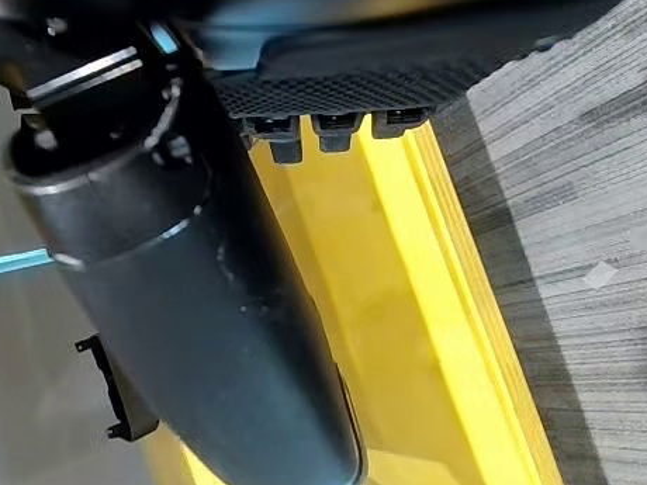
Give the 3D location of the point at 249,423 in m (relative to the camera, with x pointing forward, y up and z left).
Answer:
(0.073, -0.032, 0.013)

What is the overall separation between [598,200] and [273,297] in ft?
2.402

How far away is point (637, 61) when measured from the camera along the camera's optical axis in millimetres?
602

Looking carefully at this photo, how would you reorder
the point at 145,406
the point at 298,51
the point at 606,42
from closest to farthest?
the point at 298,51 < the point at 145,406 < the point at 606,42

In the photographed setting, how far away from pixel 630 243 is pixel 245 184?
2.407 ft

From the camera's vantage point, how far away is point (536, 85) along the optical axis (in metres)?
0.705

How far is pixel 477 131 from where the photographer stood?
79.4 centimetres

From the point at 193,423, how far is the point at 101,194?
0.145 feet

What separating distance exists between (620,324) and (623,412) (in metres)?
0.145

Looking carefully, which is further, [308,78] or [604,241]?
[604,241]

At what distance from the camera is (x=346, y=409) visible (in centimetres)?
9.0

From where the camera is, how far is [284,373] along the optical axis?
7.1cm

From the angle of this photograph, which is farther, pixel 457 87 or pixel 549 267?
pixel 549 267

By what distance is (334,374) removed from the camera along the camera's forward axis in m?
0.083

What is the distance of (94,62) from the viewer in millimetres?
48

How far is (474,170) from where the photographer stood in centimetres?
81.2

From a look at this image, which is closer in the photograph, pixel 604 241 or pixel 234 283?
pixel 234 283

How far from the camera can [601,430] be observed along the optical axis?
71.5cm

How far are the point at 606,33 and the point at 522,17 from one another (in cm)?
72.4

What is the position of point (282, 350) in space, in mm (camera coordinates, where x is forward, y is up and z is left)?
(69, -18, 7)

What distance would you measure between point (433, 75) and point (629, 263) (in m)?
0.724

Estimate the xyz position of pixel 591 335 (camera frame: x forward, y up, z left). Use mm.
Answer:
(705, -148, -423)

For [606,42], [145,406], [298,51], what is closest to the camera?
[298,51]
